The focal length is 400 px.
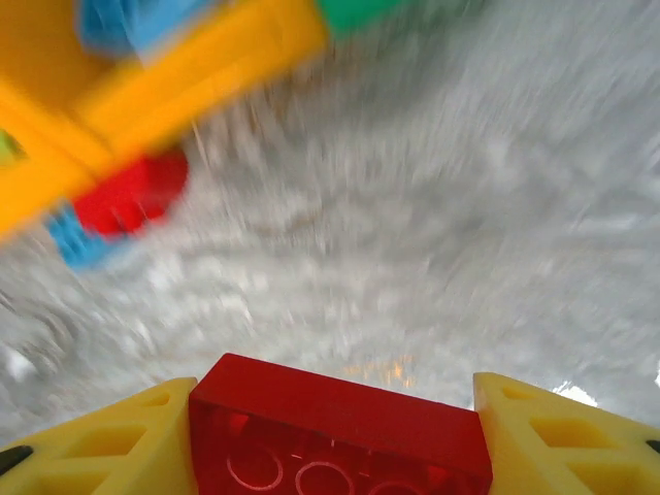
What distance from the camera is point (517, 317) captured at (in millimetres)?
162

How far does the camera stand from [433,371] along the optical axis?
6.85 inches

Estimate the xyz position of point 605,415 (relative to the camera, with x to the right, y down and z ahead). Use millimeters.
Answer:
(48, 29, 70)

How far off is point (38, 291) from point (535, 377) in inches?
10.78

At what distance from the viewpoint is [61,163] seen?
174 millimetres

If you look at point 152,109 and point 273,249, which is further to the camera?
point 273,249

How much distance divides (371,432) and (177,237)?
16.0 cm

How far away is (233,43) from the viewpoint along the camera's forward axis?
5.72 inches

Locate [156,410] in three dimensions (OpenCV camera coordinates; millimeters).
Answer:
(-33, 31, 75)

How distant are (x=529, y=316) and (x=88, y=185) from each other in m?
0.200

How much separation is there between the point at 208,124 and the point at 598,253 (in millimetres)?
179

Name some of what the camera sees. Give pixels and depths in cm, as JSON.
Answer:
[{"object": "red brick", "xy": [340, 413], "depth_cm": 8.4}]

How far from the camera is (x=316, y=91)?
179 millimetres

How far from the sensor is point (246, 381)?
3.46 inches

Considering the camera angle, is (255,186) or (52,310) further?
(52,310)

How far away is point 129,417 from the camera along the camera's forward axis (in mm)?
73

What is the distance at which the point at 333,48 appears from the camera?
17.5cm

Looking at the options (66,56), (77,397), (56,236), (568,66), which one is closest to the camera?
(568,66)
